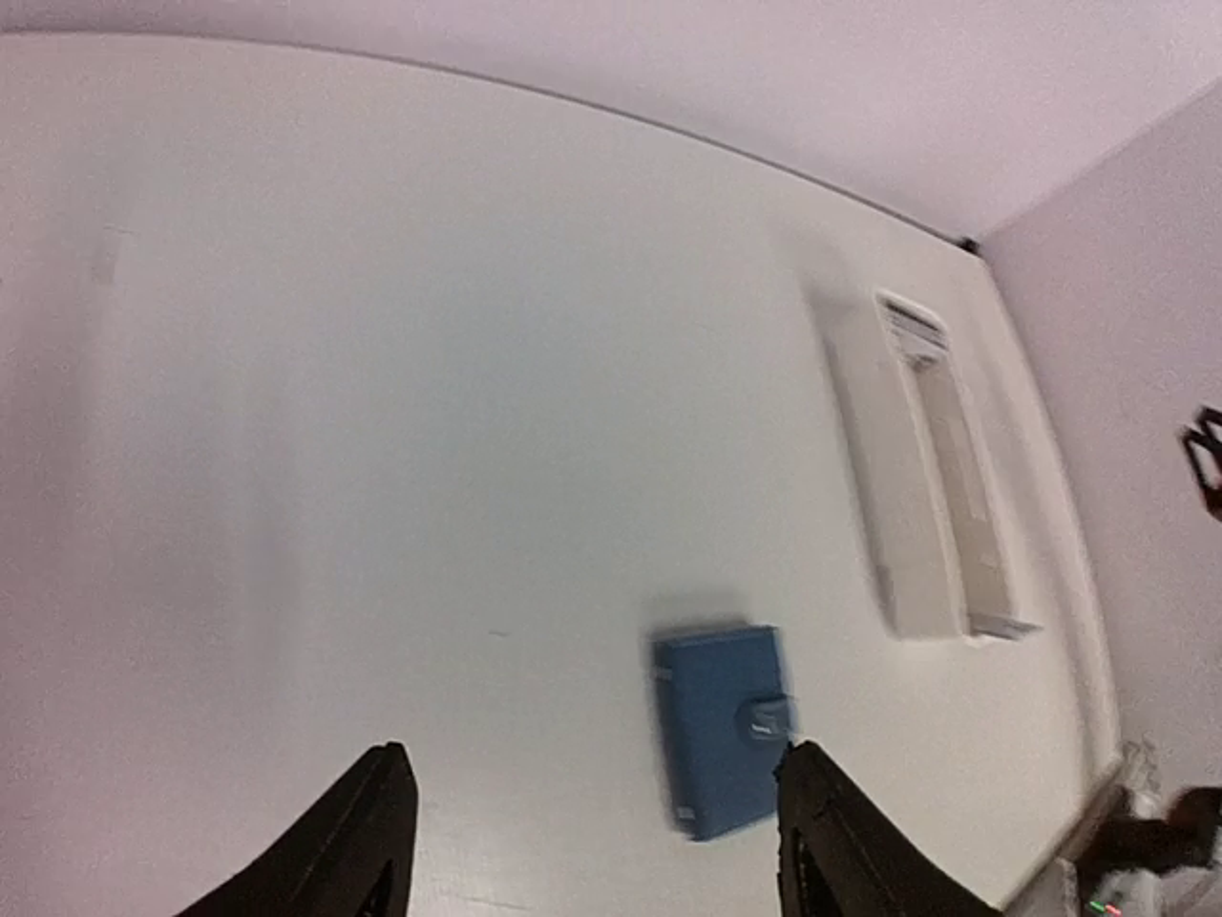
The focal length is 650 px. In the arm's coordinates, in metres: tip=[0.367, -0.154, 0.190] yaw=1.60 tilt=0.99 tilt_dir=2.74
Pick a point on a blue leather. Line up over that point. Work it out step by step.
Blue leather: at (722, 705)
Going straight down, the gripper lands at: (347, 732)
Error right in the image ≈ 0.181 m
Error up in the image ≈ 0.017 m
Image right, in the arm's axes = (cos(yaw), sin(yaw)) = (cos(1.60), sin(1.60)) = (-0.029, 1.000)
Image up, in the arm's axes = (-sin(yaw), cos(yaw)) = (-1.000, -0.029)
Move = error right · image right + error up · image up = 0.181 · (-0.029, 1.000) + 0.017 · (-1.000, -0.029) = (-0.022, 0.181) m
Target = tip + move = (0.367, -0.154) + (-0.022, 0.181) = (0.345, 0.027) m
Length of the move = √((-0.022)² + 0.181²) = 0.182 m
Lined up to begin with (within 0.02 m)? 0.182 ≥ 0.02, so no
